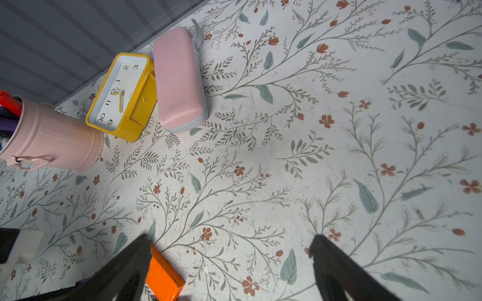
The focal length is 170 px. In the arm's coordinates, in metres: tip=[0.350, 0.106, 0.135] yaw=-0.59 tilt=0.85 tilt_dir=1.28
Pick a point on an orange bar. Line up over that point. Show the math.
Orange bar: at (164, 279)
Spot straight below the gripper: (266, 226)
Offset right in the image ≈ -0.131 m
Offset up in the image ≈ -0.062 m
Image right, in the arm's axes = (cos(yaw), sin(yaw)) = (cos(-0.59), sin(-0.59)) = (0.831, -0.556)
Image up, in the arm's axes = (-sin(yaw), cos(yaw)) = (0.556, 0.831)
Move = offset right × image right + offset up × image up = -0.131 × (0.831, -0.556) + (-0.062) × (0.556, 0.831) = (-0.143, 0.021) m
Target = tip + move = (0.350, 0.106) + (-0.143, 0.021) = (0.207, 0.127) m
Distance to move = √((-0.143)² + 0.021²) = 0.145 m
Lined up to begin with (within 0.02 m)? 0.145 ≥ 0.02, so no
